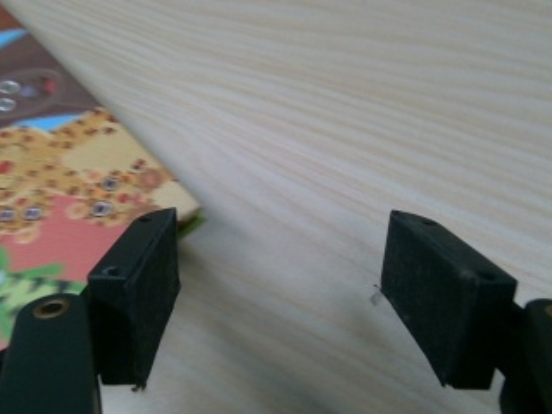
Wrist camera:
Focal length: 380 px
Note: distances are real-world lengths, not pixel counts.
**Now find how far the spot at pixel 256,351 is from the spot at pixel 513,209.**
About 4.0 in.

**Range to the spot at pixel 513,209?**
About 5.4 in.

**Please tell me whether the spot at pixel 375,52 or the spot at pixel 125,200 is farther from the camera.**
The spot at pixel 375,52.

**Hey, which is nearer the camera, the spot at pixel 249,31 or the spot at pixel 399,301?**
The spot at pixel 399,301.

